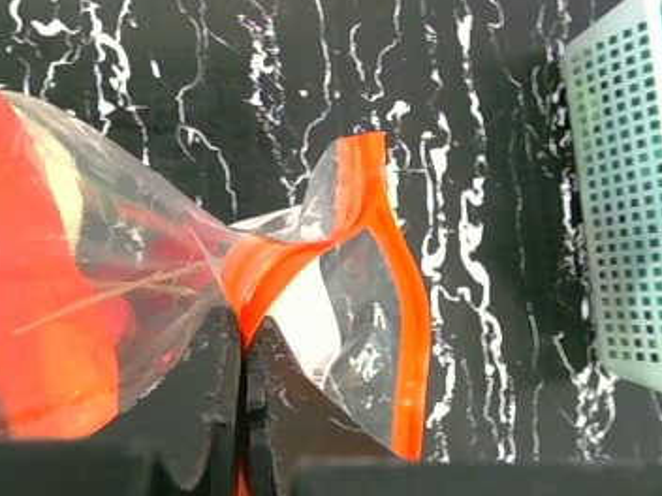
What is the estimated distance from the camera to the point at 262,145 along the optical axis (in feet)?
1.459

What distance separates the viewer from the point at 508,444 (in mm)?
551

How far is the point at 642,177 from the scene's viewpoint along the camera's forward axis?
0.555 meters

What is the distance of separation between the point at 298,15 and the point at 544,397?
34.0 cm

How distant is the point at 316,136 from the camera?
0.471 m

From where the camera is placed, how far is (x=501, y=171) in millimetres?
577

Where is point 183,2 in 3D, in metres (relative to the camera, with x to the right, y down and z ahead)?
(-0.087, -0.144, 0.421)

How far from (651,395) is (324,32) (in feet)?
1.417

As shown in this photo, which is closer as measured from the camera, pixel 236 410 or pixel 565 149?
pixel 236 410

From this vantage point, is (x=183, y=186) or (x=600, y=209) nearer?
(x=183, y=186)

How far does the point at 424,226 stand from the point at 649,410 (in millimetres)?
298

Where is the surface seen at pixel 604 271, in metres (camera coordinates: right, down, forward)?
(0.216, 0.018, 0.604)

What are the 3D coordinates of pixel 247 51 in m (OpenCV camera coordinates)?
(-0.052, -0.121, 0.445)

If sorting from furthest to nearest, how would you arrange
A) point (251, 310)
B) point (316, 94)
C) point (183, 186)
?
point (316, 94) > point (183, 186) > point (251, 310)

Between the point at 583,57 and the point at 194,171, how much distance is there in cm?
35.6

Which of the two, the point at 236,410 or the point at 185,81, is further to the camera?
the point at 185,81

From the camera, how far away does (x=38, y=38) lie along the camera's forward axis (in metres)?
0.366

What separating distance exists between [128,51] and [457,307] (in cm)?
28.6

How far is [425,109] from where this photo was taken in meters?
0.534

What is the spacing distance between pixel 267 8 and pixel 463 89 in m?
0.176

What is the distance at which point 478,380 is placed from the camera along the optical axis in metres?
0.538

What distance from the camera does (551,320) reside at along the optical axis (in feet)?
1.950

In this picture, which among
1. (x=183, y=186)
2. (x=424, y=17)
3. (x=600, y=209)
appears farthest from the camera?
(x=600, y=209)
